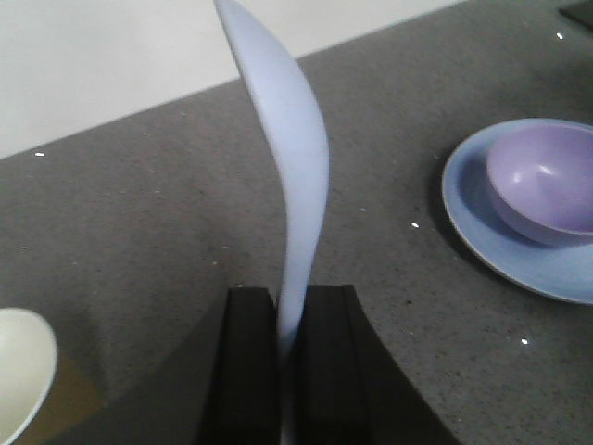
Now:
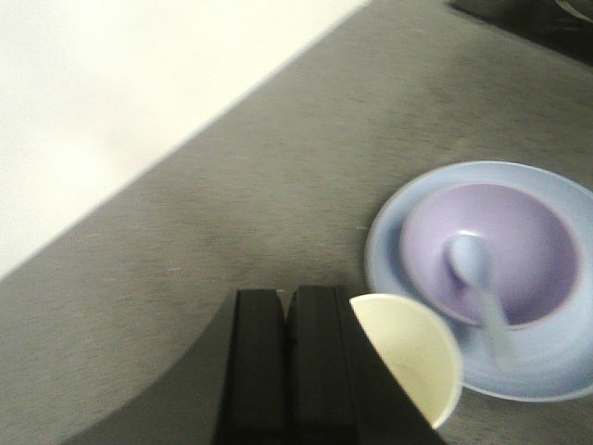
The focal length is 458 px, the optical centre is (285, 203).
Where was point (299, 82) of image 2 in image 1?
[399, 32]
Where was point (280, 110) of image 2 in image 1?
[377, 50]
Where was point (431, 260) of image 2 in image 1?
[507, 185]
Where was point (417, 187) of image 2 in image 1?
[504, 127]
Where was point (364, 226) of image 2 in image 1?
[443, 154]
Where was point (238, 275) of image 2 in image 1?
hidden
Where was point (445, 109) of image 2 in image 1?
[534, 79]
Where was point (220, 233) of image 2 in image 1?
hidden
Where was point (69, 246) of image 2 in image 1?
[161, 116]
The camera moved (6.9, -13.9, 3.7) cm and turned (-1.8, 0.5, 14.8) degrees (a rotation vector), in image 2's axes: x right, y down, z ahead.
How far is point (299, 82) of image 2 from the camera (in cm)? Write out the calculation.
Match in image 1: (399, 32)
Lens distortion: small
Without the rotation = (399, 32) rotated by (1.8, -0.5, -14.8) degrees = (346, -7)
Shift in y = -7 − 82 = -89 px
Pixels from centre = -7 − 203 = -210 px
Depth = (focal length × move down − pixels from centre × move ahead) / shift = (458 × (-13.9) − (-210) × 3.7) / (-89) = (-6366.2 − (-777)) / (-89) = -5589.2 / (-89) = 62.8 cm
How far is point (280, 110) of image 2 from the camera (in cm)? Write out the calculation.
Match in image 1: (377, 50)
Lens distortion: small
Without the rotation = (377, 50) rotated by (1.8, -0.5, -14.8) degrees = (330, 16)
Shift in y = 16 − 110 = -94 px
Pixels from centre = 16 − 203 = -187 px
Depth = (focal length × move down − pixels from centre × move ahead) / shift = (458 × (-13.9) − (-187) × 3.7) / (-94) = (-6366.2 − (-691.9)) / (-94) = -5674.3 / (-94) = 60.4 cm
